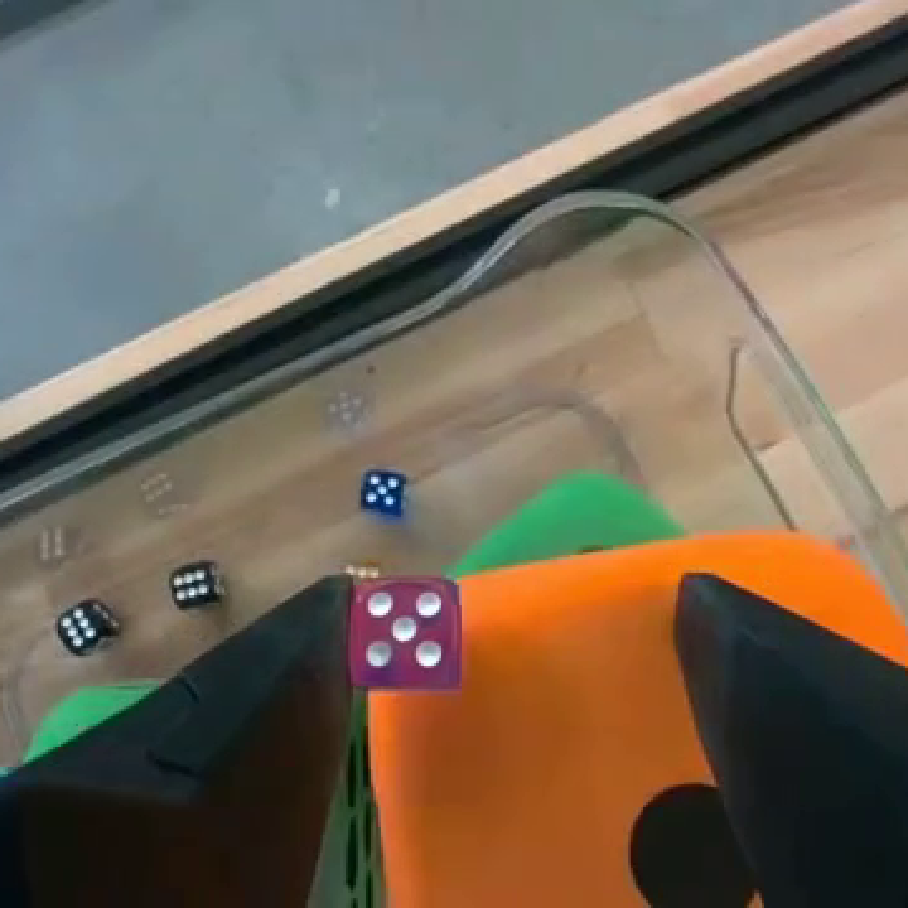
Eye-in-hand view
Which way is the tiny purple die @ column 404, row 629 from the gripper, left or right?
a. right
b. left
b.
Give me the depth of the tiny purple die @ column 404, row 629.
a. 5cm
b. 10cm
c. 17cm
b.
